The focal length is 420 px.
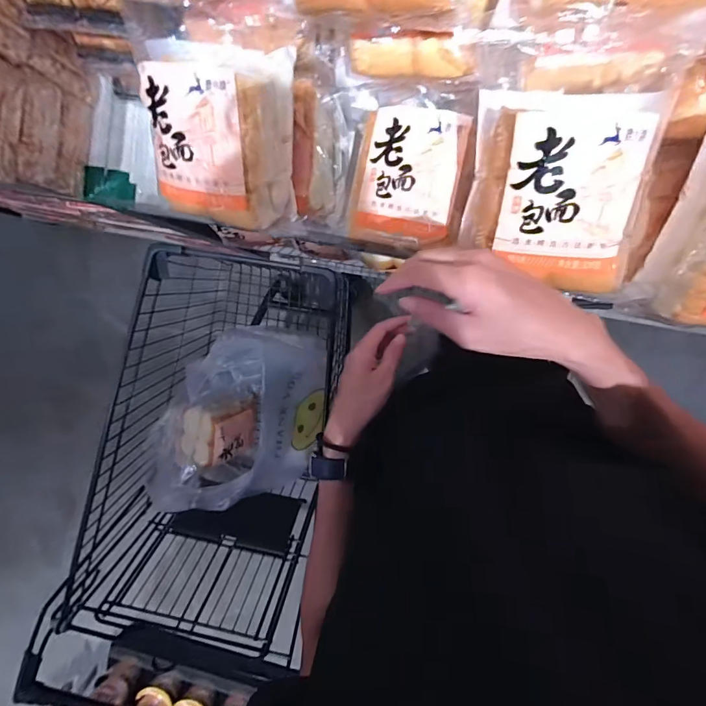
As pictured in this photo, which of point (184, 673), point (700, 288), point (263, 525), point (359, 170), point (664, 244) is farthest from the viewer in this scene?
point (184, 673)

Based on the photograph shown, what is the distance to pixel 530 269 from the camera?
41.6 cm

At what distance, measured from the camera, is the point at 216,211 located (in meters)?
0.50

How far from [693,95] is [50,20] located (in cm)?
69.8

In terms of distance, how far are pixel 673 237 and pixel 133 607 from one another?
3.275 feet

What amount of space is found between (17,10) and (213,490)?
0.82 m

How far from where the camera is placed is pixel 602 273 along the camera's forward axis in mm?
418

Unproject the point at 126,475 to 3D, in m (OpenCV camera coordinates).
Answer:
(-0.459, 0.249, 0.847)

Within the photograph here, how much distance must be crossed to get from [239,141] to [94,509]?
0.71 metres

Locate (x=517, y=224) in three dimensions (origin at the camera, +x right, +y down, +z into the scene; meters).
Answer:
(0.155, -0.121, 0.395)

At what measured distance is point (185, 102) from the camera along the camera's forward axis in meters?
0.42

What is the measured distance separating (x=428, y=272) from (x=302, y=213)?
289 millimetres

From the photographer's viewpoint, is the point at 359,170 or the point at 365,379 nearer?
the point at 365,379

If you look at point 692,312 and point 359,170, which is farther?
point 359,170

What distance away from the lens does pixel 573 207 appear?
37.7 cm

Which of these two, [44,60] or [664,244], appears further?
[44,60]

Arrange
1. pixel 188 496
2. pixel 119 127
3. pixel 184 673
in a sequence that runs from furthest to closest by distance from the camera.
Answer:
1. pixel 184 673
2. pixel 188 496
3. pixel 119 127

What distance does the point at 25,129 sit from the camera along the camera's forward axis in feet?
1.81

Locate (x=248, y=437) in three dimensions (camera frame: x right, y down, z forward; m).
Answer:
(-0.271, 0.219, 1.081)

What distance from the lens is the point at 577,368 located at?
32.1 centimetres

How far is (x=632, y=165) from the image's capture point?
0.36 meters

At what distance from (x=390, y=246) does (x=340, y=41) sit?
0.23 meters

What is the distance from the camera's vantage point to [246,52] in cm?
47.7
